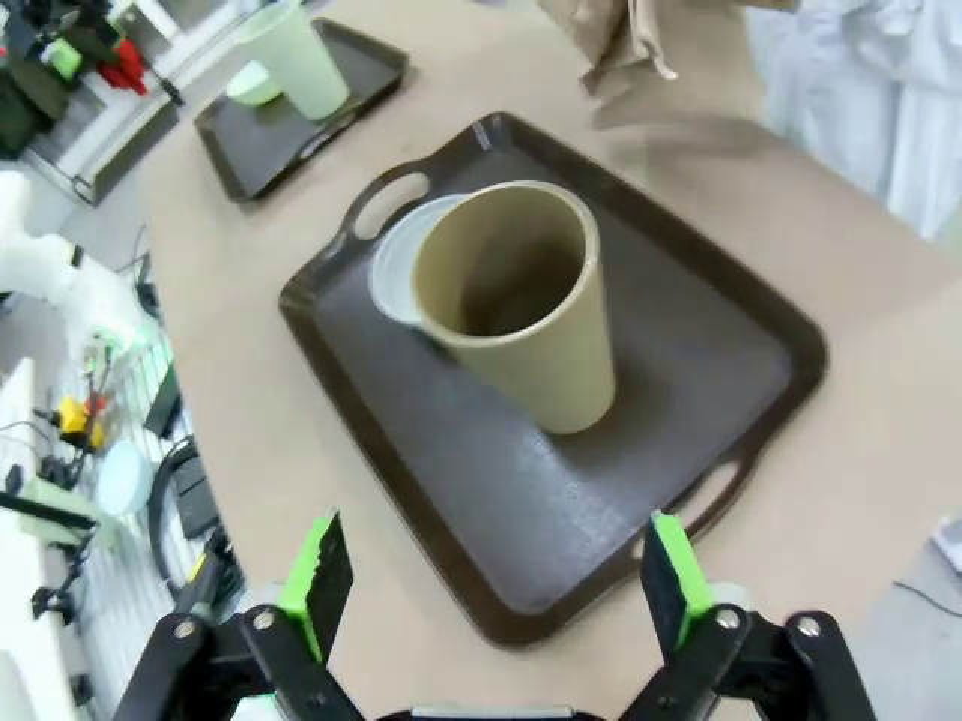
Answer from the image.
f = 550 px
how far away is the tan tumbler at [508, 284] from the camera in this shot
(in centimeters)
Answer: about 32.0 centimeters
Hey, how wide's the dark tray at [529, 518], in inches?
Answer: about 11.5 inches
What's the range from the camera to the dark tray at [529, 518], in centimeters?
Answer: about 35.1 centimeters
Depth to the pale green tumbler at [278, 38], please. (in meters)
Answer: about 0.510 meters
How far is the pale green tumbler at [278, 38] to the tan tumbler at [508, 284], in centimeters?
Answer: about 45.6 centimeters
